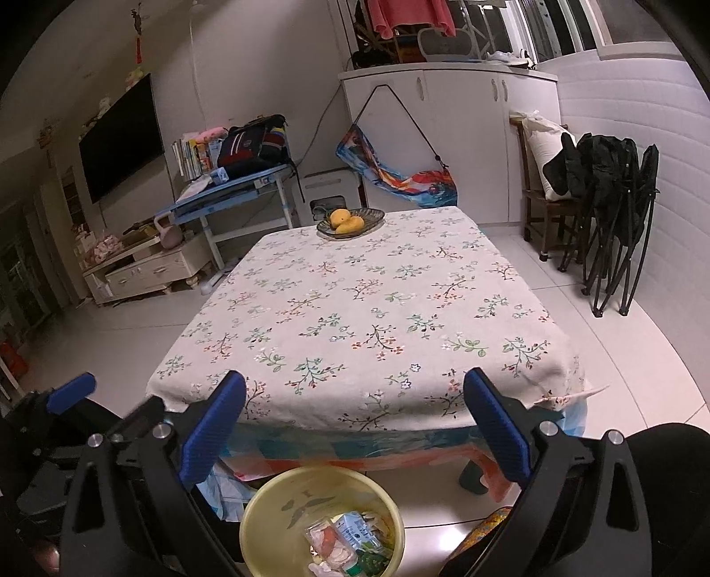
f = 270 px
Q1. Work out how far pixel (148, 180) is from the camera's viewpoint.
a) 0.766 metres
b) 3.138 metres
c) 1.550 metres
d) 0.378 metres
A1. c

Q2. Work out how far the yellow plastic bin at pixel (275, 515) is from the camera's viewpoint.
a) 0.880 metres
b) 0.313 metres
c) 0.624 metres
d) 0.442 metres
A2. b

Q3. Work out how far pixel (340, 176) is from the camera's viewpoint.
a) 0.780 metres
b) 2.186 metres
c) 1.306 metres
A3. c

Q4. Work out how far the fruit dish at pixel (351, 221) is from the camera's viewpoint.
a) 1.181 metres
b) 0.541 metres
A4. b

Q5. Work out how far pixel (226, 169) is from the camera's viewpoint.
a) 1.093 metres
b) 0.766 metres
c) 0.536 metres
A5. a

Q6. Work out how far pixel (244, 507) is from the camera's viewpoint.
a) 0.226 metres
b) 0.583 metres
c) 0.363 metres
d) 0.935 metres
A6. c

